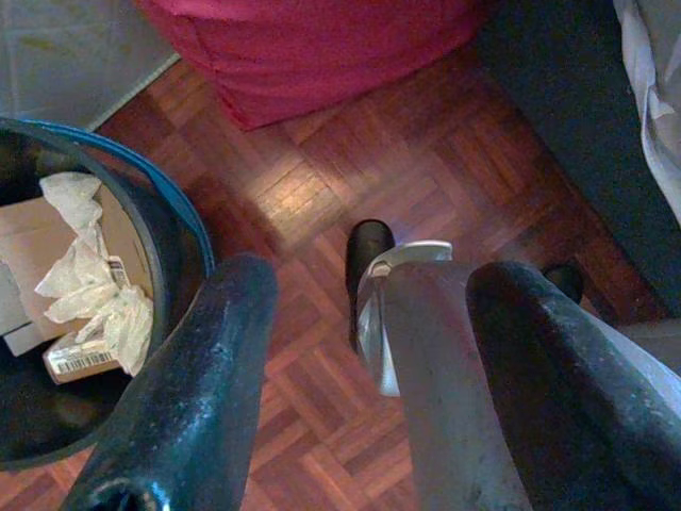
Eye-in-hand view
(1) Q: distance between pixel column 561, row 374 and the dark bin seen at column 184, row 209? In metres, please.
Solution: 0.437 meters
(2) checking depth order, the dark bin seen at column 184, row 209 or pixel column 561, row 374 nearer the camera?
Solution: pixel column 561, row 374
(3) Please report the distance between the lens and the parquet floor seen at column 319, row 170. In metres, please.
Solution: 0.618 meters
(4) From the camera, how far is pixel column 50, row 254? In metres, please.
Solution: 0.487 meters
